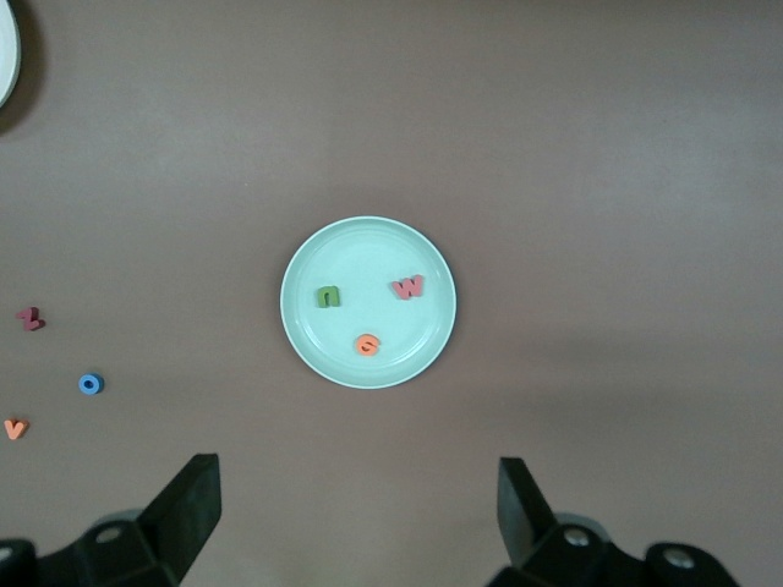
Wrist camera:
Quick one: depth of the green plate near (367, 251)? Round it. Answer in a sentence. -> The depth of the green plate near (367, 251) is 0.54 m.
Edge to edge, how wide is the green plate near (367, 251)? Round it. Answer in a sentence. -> The span of the green plate near (367, 251) from edge to edge is 0.20 m.
